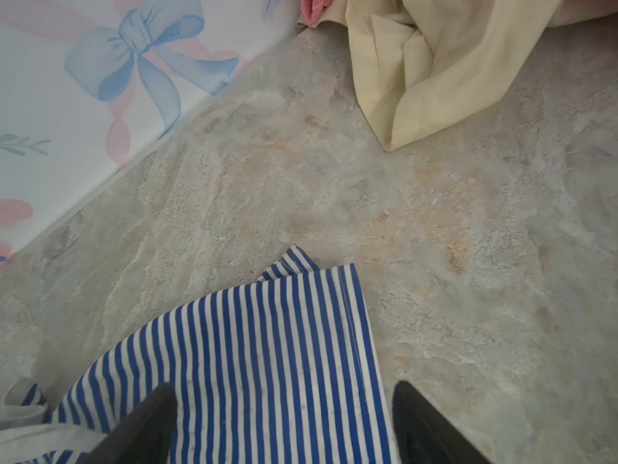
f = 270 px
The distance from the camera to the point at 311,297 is 20.1 cm.
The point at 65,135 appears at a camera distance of 25.3 cm.
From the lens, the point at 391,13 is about 27.7 cm away.
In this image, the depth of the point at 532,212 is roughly 22.4 cm.
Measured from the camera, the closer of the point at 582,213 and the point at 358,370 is the point at 358,370.
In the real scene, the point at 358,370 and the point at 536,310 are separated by 12.8 cm, point to point.
